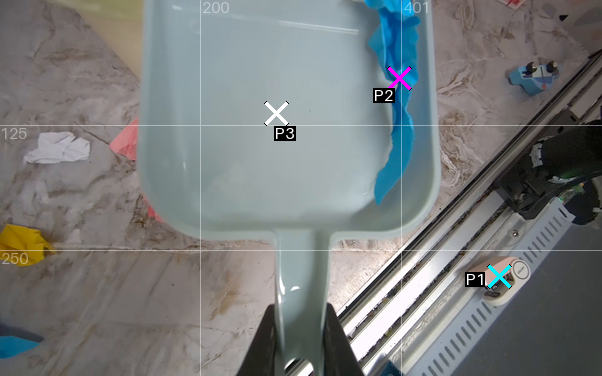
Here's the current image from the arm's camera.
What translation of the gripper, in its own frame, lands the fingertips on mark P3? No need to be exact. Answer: Left by 8 mm / up by 76 mm / forward by 49 mm.
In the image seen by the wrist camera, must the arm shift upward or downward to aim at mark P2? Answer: Up.
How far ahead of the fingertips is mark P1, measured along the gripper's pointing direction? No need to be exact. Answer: 133 mm.
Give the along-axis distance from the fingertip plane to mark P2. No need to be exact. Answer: 56 mm.
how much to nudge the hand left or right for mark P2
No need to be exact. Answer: Right by 52 mm.
